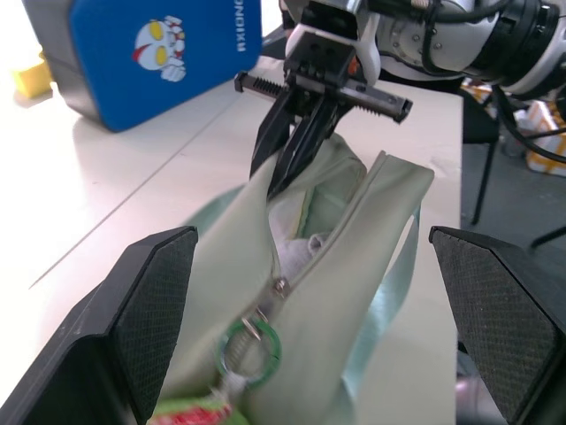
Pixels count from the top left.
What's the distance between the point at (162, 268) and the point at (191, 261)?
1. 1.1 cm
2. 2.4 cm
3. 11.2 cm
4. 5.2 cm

2

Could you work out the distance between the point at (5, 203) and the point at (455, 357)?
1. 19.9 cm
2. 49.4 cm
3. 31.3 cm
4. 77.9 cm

2

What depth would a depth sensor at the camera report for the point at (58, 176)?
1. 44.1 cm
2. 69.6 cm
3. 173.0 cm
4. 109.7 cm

1

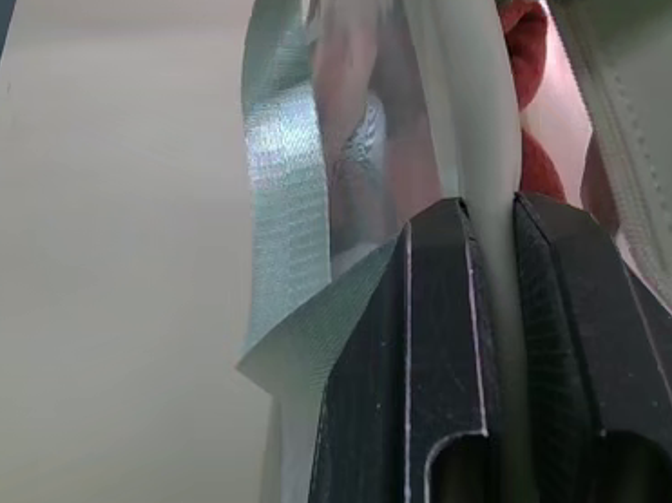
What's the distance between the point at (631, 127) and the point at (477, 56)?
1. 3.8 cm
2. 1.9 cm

1

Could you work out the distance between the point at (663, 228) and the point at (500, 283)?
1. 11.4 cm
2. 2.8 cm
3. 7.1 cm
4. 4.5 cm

4

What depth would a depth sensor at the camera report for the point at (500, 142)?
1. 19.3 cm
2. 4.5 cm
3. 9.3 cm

3

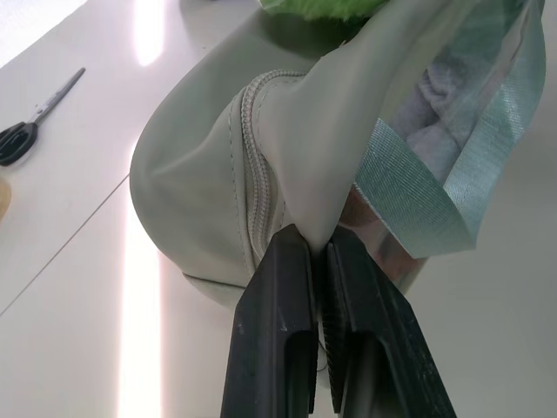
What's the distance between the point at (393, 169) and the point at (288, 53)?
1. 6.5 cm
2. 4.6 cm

1

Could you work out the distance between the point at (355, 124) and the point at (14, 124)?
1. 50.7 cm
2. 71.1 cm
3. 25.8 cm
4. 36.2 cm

1

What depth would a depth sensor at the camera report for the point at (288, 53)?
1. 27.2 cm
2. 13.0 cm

2

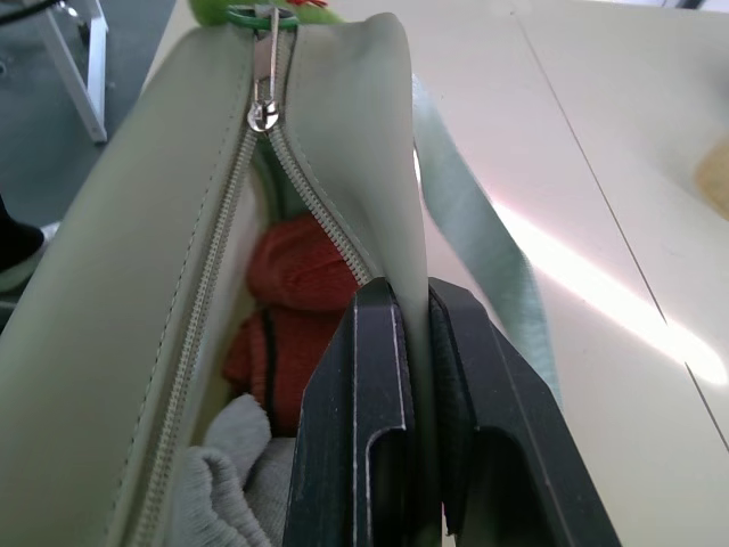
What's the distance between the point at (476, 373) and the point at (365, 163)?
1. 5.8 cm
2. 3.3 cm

1

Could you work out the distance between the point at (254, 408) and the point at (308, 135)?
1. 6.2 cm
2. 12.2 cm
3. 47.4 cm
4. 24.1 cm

2

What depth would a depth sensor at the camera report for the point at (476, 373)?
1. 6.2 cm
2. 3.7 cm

1

